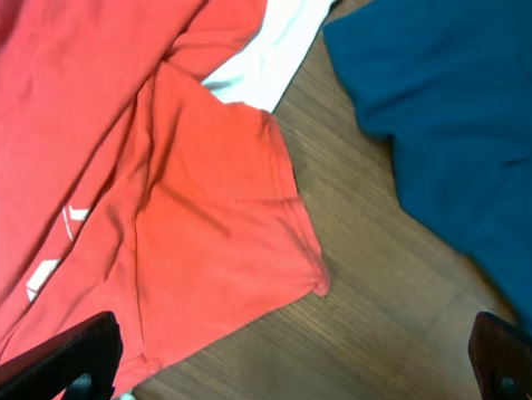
What's the offset between my fingertips and the blue cloth near (480, 83), per axis of my own frame (mm)? No need to be exact.
Answer: right by 138, up by 33 and forward by 214
